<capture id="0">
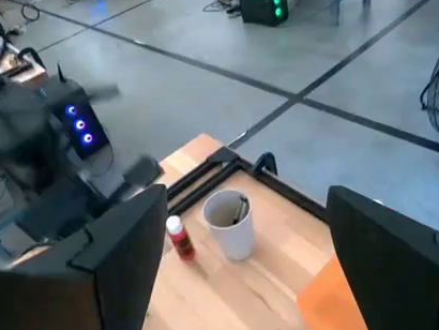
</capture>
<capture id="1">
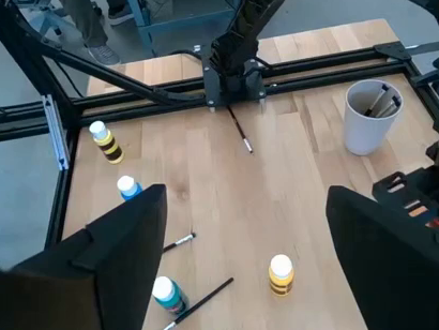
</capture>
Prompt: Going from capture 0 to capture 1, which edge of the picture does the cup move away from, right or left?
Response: left

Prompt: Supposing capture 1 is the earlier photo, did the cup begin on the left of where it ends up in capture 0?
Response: no

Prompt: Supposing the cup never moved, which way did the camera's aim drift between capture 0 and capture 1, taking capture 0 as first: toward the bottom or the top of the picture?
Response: the bottom

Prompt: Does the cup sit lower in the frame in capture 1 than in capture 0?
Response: no

